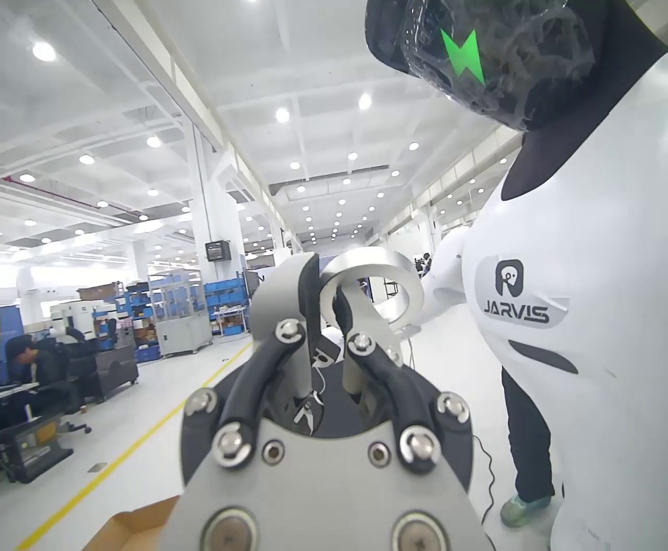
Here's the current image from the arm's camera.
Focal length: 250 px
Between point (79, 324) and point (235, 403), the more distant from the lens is point (79, 324).
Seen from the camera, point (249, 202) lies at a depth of 733.5 cm.
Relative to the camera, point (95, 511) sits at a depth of 138.2 cm.
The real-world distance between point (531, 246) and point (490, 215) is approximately 7.9 cm.
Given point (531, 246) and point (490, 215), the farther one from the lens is point (490, 215).
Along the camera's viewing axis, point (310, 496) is 5.2 cm out.
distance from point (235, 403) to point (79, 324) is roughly 510.7 cm
